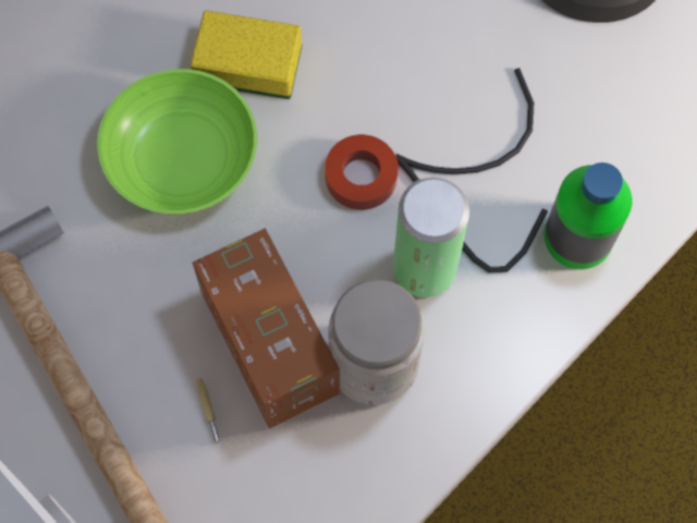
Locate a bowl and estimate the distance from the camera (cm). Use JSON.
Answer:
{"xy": [176, 141], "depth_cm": 118.9}

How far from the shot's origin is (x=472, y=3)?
1242 mm

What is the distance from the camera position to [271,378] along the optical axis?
41.05 inches

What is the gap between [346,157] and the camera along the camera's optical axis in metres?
1.170

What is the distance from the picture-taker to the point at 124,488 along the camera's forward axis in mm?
1064

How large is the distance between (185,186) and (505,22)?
0.322 metres

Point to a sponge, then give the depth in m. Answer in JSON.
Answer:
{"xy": [248, 52], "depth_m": 1.184}

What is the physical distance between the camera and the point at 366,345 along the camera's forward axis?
101.4 centimetres

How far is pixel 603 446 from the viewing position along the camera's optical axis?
5.786 feet

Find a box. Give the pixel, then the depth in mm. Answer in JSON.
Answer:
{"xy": [268, 327], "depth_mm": 1057}

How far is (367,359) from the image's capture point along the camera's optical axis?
1.010 metres

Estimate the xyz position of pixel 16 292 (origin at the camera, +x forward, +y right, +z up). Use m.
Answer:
(1.119, -0.266, -0.025)

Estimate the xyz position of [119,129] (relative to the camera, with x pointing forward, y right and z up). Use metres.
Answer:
(1.178, -0.194, 0.112)

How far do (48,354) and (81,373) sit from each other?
29 millimetres

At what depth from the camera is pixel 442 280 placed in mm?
1110

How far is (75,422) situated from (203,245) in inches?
7.14

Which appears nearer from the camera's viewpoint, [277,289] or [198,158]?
[277,289]

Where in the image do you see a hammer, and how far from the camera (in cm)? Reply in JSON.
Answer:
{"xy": [50, 349], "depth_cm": 110.3}

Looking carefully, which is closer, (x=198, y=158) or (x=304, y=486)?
(x=304, y=486)

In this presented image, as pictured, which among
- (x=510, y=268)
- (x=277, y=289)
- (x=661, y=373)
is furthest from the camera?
(x=661, y=373)

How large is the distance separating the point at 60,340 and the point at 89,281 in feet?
0.205
